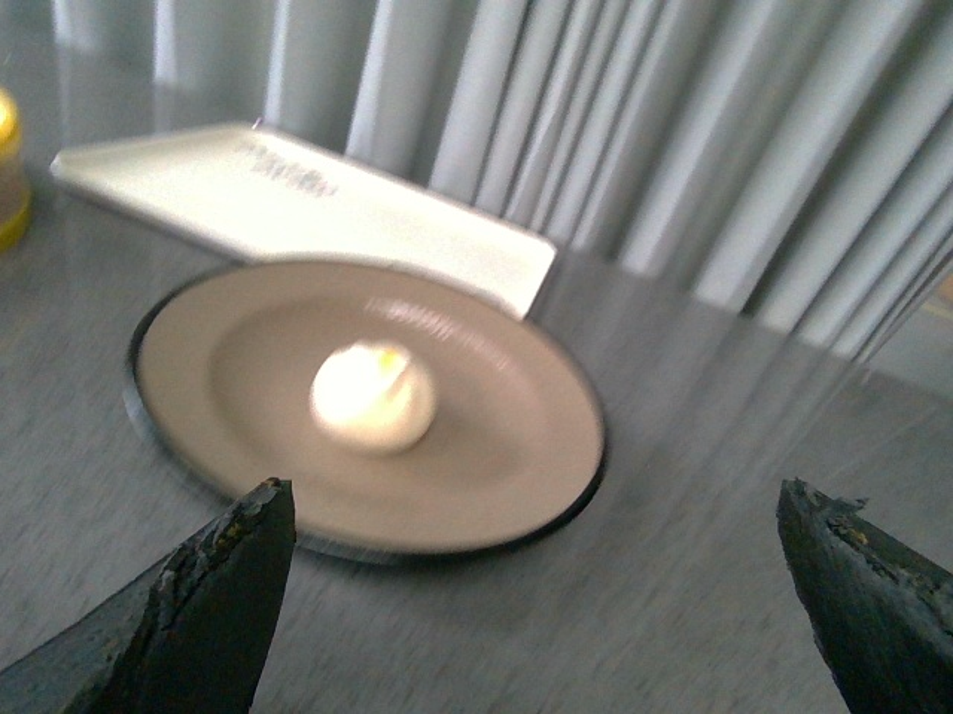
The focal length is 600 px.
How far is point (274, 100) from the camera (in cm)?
70.4
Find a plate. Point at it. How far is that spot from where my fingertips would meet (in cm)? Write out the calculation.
Where the fingertips would meet: pixel (523, 497), depth ≈ 10.0 cm
Plate: pixel (230, 353), depth ≈ 28.4 cm
Ahead = object depth - fingertip depth = 28.4 - 10.0 = 18.4 cm
Right of the fingertips ≈ -12.6 cm
Down from the fingertips ≈ -2.8 cm
Distance = sqrt(ahead^2 + right^2 + down^2) = sqrt(18.4^2 + (-12.6)^2 + (-2.8)^2) = 22.5 cm
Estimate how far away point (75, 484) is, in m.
0.238
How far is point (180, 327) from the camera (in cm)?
26.8
